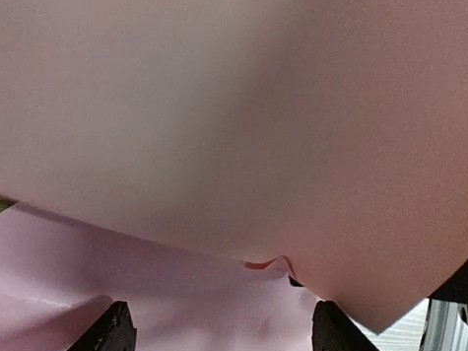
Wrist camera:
**Question:** Is the pink paper @ (17, 288) rightward of where the gripper currently is? (Y/N)
**Answer:** N

